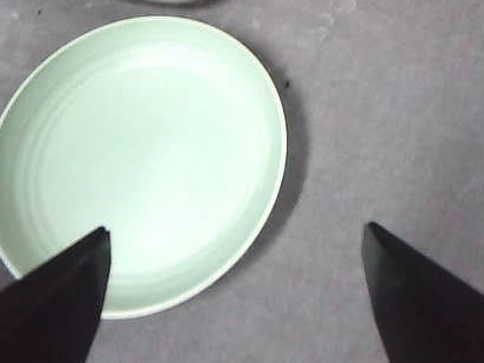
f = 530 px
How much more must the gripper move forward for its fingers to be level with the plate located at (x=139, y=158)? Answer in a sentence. Measured along the approach axis, the fingertips are short of the plate located at (x=139, y=158) by 21.7 cm.
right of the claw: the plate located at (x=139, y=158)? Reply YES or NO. NO.
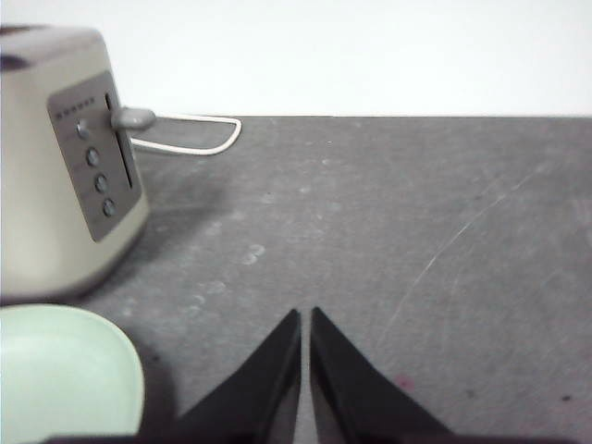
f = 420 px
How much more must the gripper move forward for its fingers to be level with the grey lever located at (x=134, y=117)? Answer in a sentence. Measured along the approach axis, the fingertips are short of the grey lever located at (x=134, y=117) by 22.4 cm.
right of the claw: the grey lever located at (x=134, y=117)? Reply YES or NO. NO.
